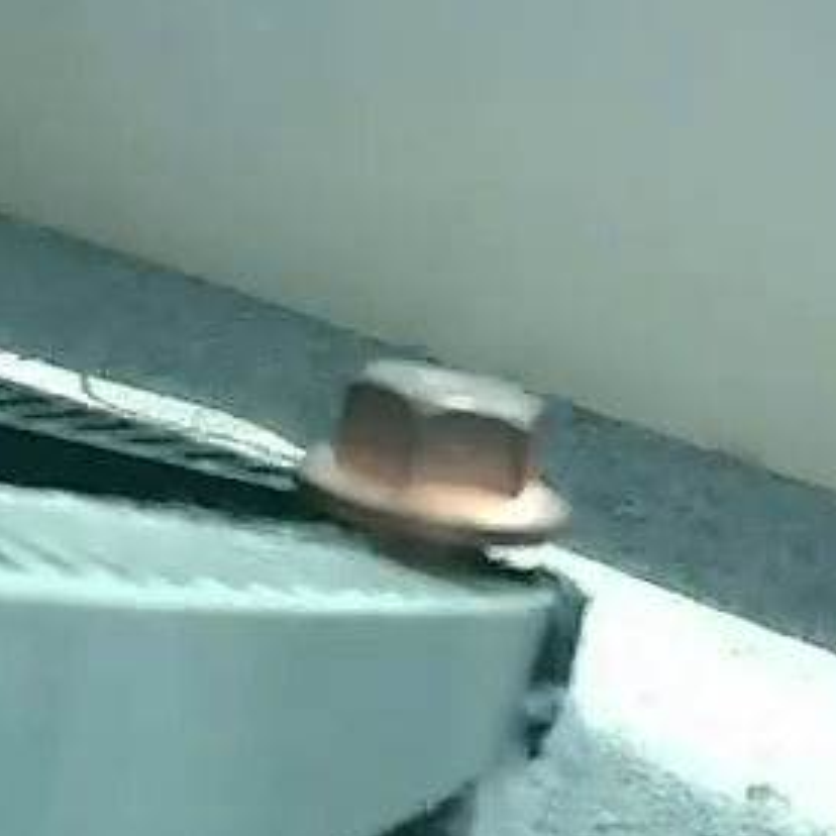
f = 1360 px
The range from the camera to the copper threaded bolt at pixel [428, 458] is 9.8cm.
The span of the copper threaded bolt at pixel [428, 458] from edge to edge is 1.6cm.
